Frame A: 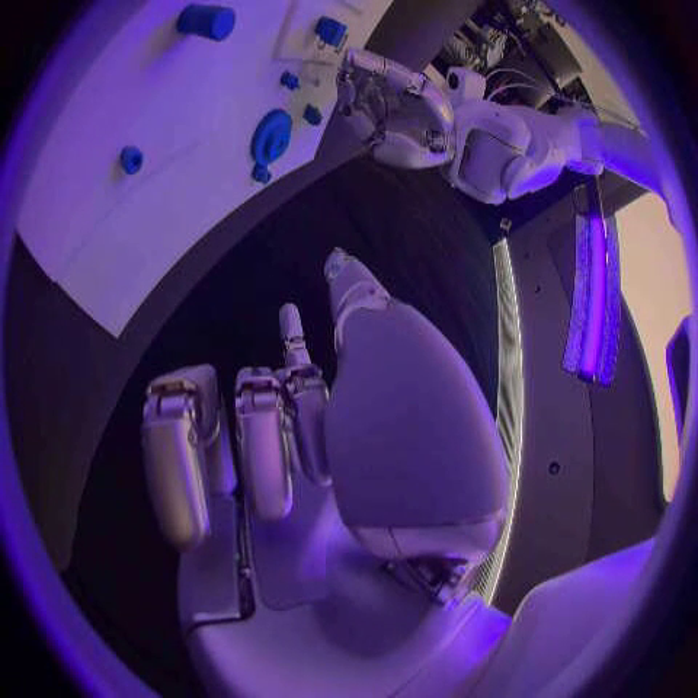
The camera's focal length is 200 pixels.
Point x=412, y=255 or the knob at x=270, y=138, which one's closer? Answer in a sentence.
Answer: Of point x=412, y=255 and the knob at x=270, y=138, the one nearer the lens is the knob at x=270, y=138.
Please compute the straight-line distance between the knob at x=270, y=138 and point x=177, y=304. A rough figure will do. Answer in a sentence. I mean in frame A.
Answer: The real-world distance between the knob at x=270, y=138 and point x=177, y=304 is approximately 23 cm.
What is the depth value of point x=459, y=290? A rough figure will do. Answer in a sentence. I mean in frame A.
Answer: By my estimate, point x=459, y=290 is 119 cm from the camera.
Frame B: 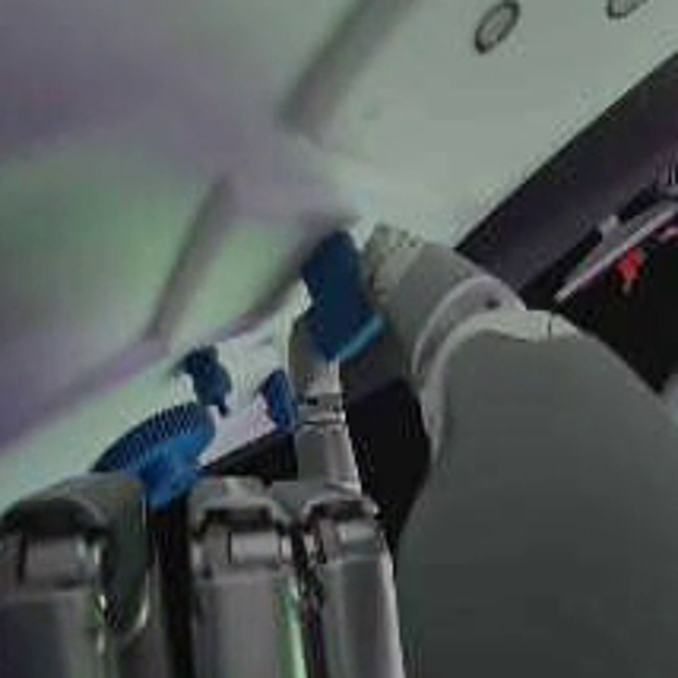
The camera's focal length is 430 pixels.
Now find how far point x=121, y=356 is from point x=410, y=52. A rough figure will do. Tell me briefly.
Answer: As the crow flies, point x=410, y=52 to point x=121, y=356 is 10 cm.
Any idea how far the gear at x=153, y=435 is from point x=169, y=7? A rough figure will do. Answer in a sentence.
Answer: Between the gear at x=153, y=435 and point x=169, y=7, the distance is 14 cm.
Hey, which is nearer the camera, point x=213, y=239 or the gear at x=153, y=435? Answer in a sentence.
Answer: Looking at point x=213, y=239 and the gear at x=153, y=435, the camera sits closer to point x=213, y=239.
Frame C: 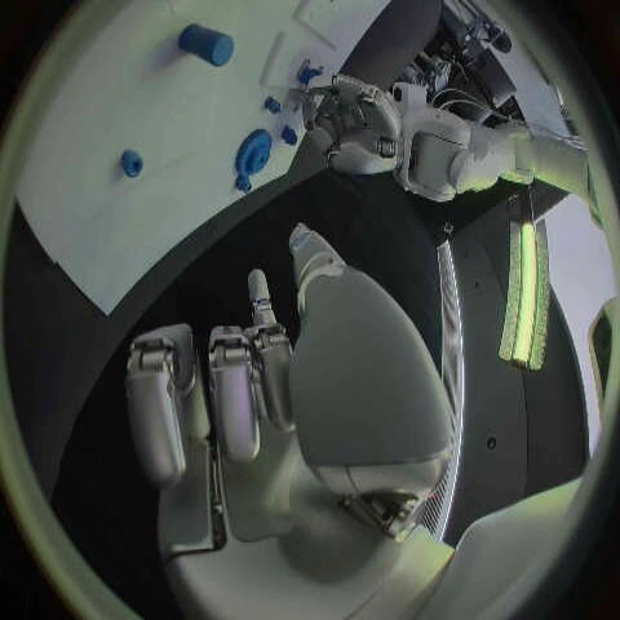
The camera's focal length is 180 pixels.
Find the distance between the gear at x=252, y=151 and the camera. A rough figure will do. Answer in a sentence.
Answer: In this image, the depth of the gear at x=252, y=151 is roughly 19 cm.
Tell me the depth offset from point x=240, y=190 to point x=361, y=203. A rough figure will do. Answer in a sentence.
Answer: With point x=240, y=190 set to zero depth, point x=361, y=203 sits at 100 cm.
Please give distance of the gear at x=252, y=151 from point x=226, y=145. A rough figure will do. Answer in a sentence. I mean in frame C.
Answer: The vector from the gear at x=252, y=151 to point x=226, y=145 has a length of 4 cm.
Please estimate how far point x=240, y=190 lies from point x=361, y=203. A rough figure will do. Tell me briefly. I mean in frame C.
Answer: The distance of point x=240, y=190 from point x=361, y=203 is about 125 cm.
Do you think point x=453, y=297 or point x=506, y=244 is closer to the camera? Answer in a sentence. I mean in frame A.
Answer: Looking at point x=453, y=297 and point x=506, y=244, what sits nearer the lens is point x=453, y=297.
